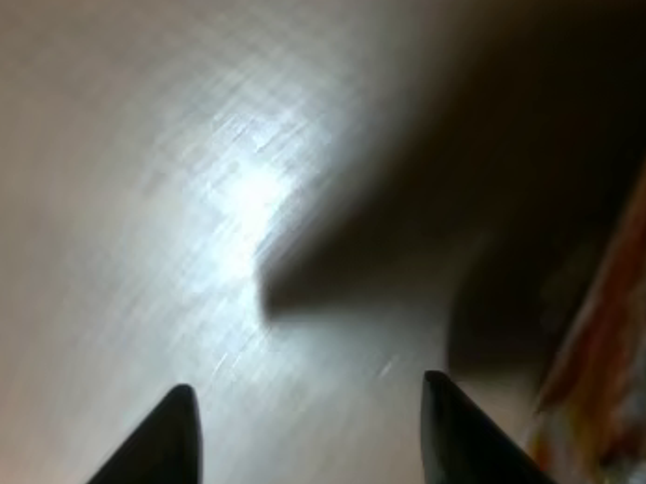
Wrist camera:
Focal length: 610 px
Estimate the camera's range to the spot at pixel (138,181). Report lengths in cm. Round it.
Roughly 10 cm

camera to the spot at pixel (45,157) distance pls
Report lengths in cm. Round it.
Roughly 11 cm

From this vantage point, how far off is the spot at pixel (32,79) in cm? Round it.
Roughly 10 cm

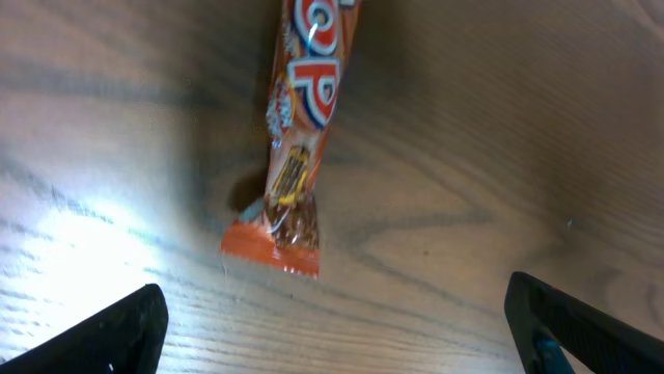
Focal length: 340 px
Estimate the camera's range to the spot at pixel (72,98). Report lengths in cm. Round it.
Roughly 15 cm

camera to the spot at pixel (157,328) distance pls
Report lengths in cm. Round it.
Roughly 9 cm

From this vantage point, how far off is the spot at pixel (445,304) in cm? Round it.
Roughly 23 cm

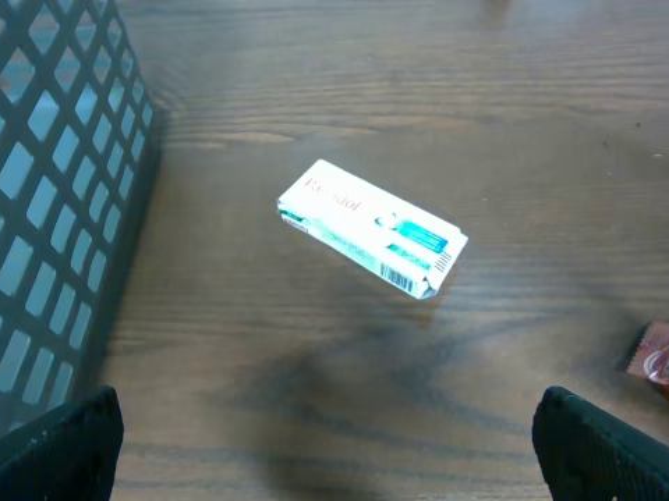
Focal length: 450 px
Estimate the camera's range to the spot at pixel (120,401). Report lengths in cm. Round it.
Roughly 28 cm

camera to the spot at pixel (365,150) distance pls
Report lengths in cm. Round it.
Roughly 38 cm

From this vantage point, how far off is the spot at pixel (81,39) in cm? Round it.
Roughly 25 cm

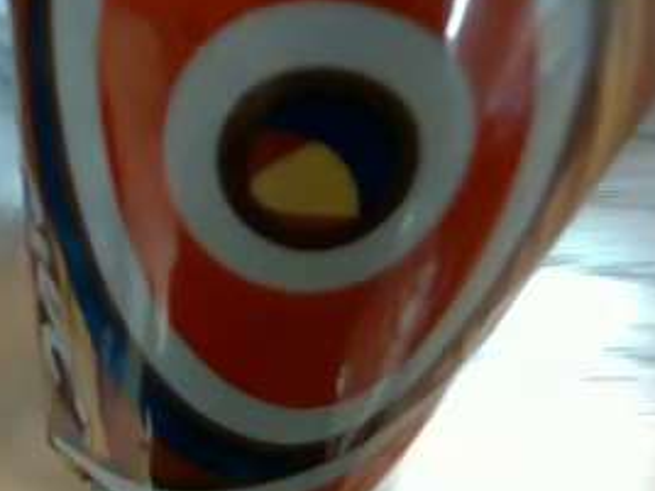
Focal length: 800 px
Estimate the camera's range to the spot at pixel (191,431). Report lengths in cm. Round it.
Roughly 6 cm

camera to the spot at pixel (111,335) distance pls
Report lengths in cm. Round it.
Roughly 6 cm

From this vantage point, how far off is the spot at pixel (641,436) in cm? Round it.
Roughly 10 cm

